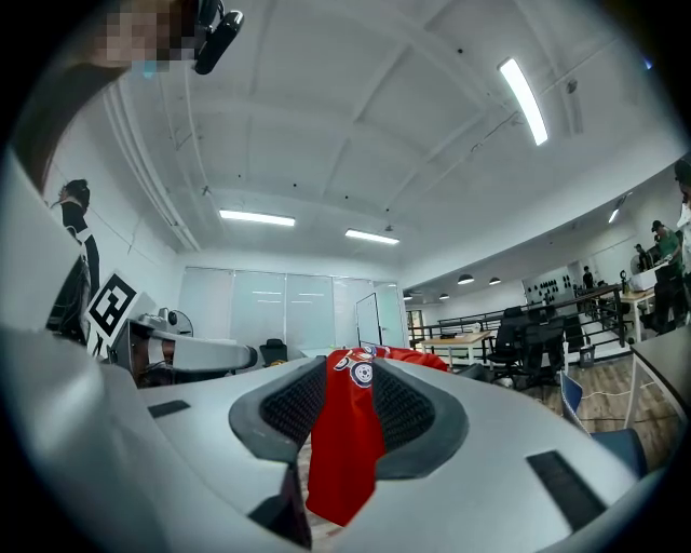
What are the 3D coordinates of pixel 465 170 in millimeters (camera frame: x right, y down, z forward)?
(2390, -2160, 2532)

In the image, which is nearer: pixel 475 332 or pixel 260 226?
pixel 475 332

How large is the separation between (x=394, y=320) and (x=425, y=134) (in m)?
4.417

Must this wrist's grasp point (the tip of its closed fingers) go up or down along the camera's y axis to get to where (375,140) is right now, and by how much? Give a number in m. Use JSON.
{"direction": "up", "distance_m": 2.257}

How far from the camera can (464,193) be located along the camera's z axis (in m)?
3.116

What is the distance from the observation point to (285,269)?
3672 millimetres

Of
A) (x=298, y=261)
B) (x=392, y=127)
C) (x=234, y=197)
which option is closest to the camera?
(x=392, y=127)

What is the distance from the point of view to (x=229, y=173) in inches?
93.25

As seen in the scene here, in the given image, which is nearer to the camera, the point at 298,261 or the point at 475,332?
the point at 475,332

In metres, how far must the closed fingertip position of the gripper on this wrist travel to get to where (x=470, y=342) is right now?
2.725

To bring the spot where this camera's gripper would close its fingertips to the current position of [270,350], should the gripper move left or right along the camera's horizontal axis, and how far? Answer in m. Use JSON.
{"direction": "left", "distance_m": 1.498}

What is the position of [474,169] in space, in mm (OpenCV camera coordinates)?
(2580, -2195, 2468)

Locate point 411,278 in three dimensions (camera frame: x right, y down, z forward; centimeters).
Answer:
(188.6, 4.9, 462.7)

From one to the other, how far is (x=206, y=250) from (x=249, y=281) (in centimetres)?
128.2

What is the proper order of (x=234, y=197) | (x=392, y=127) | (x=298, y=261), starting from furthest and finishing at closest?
(x=298, y=261) → (x=234, y=197) → (x=392, y=127)

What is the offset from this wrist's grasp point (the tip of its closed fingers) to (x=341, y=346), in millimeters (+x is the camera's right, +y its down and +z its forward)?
(-146, 1634, 3652)

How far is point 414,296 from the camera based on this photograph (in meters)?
6.791

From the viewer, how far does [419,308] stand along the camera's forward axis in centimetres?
750.3

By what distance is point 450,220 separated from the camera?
3.531 meters

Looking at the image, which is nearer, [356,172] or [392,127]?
[392,127]

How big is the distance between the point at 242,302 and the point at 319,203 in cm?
265.1

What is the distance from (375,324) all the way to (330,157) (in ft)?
10.039

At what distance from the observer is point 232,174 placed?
241.4 centimetres

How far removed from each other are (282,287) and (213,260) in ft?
5.565

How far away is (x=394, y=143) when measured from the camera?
2.211 metres

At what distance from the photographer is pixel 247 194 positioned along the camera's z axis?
2.786 m

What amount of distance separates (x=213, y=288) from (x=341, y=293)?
2967 millimetres
